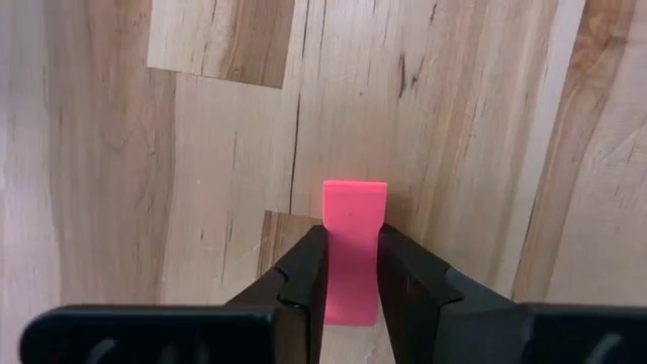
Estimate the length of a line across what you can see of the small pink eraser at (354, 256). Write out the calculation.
Real span ≈ 4.6 cm
Opposite edges: (354, 180), (354, 326)
Apparent span = 326 - 180 = 146 px
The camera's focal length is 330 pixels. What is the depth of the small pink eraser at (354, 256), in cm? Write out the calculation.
Depth = focal length × real span / apparent span = 330 × 4.6 / 146 = 10.4 cm
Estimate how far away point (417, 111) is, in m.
0.106
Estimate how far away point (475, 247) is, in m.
0.113
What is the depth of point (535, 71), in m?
0.103
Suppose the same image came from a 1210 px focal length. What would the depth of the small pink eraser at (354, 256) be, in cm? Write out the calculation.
Depth = focal length × real span / apparent span = 1210 × 4.6 / 146 = 38.1 cm
